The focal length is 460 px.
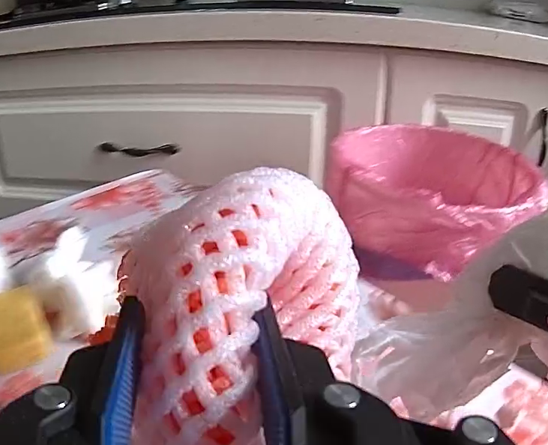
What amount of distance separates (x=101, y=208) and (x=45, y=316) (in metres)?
0.207

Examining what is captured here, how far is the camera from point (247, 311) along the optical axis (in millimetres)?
102

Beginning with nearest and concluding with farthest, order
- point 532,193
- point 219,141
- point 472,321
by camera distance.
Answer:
point 472,321, point 532,193, point 219,141

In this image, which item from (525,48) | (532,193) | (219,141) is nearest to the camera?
(532,193)

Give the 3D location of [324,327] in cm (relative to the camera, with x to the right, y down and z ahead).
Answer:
(1.6, 3.1, 13.6)

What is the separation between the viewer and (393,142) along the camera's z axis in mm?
565

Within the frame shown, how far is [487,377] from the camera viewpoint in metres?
0.159

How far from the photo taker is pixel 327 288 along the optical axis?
0.453 ft

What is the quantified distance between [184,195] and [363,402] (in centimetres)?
47.4

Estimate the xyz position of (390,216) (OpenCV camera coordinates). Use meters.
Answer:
(0.103, -0.005, 0.397)

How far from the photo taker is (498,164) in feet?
1.686

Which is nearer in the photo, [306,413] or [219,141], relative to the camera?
[306,413]

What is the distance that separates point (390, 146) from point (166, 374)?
1.703 feet

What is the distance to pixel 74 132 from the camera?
0.684 meters

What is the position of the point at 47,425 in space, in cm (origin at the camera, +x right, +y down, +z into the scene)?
(-3.7, 3.5, 6.6)

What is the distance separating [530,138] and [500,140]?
0.054 metres

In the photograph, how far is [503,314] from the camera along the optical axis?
17.1 cm

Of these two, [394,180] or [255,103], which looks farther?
[255,103]

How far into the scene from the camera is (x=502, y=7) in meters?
0.931

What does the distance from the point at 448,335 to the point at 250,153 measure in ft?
1.765

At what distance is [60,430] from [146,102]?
64.1 centimetres

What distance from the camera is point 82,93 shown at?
653mm

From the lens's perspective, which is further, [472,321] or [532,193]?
[532,193]
